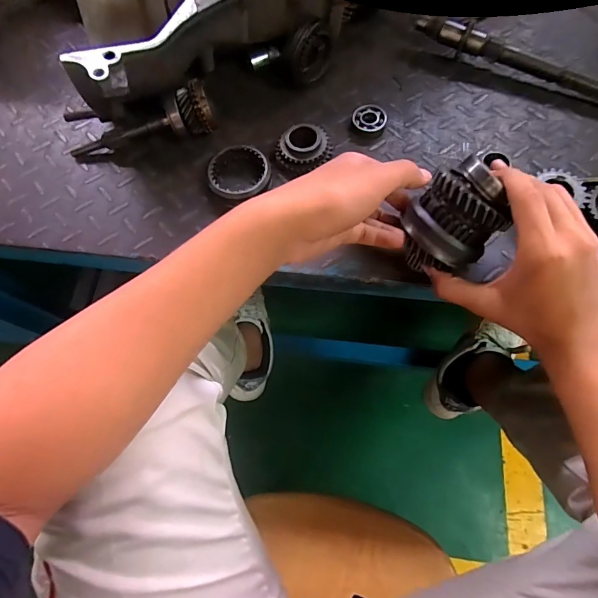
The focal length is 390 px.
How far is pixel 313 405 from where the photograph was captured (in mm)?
979

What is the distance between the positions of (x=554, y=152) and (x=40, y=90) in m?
0.624

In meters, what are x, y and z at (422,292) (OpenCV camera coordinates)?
(0.124, -0.007, 0.395)

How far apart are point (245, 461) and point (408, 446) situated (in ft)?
1.367

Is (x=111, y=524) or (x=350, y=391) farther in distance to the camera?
(x=350, y=391)

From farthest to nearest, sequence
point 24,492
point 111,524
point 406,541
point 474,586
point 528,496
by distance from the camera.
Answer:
point 528,496 → point 406,541 → point 474,586 → point 111,524 → point 24,492

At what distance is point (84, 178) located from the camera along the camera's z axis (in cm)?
44.8

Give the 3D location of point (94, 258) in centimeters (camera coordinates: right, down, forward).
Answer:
(-21.8, -4.3, 41.7)

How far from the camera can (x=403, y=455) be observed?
1.009m

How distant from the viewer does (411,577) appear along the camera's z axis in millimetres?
510

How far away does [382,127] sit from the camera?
0.455 m

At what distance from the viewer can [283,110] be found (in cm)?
48.2

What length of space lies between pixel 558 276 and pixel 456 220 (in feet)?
0.279

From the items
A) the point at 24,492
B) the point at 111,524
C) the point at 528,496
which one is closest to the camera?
the point at 24,492

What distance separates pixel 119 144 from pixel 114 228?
0.370ft

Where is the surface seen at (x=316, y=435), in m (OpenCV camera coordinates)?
(0.045, 0.342, 0.978)

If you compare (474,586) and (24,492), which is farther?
(474,586)

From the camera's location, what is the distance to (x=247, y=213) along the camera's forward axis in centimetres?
25.7

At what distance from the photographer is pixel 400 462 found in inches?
39.53

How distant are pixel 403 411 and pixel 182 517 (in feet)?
2.662

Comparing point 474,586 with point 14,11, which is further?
point 14,11

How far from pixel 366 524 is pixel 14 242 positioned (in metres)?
0.570

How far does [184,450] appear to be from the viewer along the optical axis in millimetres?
307
